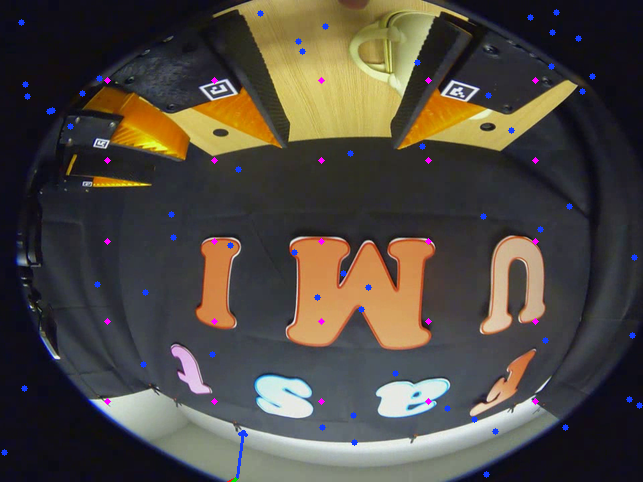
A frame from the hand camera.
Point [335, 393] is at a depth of 0.498 metres.
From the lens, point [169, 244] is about 0.711 metres away.
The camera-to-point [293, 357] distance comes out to 0.539 metres.
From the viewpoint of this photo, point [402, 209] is 0.571 metres away.
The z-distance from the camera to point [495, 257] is 0.471 metres.
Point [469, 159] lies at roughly 0.540 metres from the camera.
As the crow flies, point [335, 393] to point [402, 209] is 0.666 metres.
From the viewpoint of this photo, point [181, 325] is 0.640 metres away.
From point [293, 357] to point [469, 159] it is 0.904 metres.
